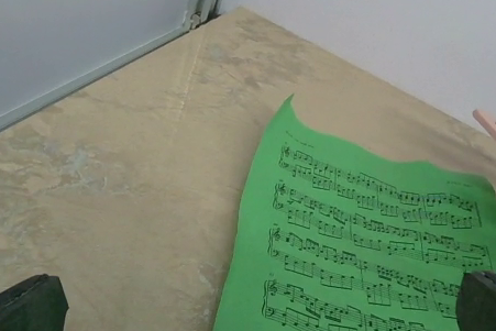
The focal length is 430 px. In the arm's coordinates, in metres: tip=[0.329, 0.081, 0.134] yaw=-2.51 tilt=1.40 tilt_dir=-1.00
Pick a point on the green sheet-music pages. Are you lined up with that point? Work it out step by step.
Green sheet-music pages: pixel (374, 244)
Going straight down, the gripper lands: below the image
Error right in the image ≈ 0.123 m
Error up in the image ≈ 0.141 m
Image right, in the arm's axes = (cos(yaw), sin(yaw)) = (cos(-2.51), sin(-2.51)) = (-0.807, -0.590)
Image up, in the arm's axes = (-sin(yaw), cos(yaw)) = (0.590, -0.807)
Move = error right * image right + error up * image up = 0.123 * (-0.807, -0.590) + 0.141 * (0.590, -0.807) = (-0.016, -0.186) m
Goal = tip + move = (0.329, 0.081) + (-0.016, -0.186) = (0.313, -0.105) m
Distance to move = sqrt((-0.016)^2 + (-0.186)^2) = 0.187 m
Lined up (within 0.02 m)? 0.187 >= 0.02, so no
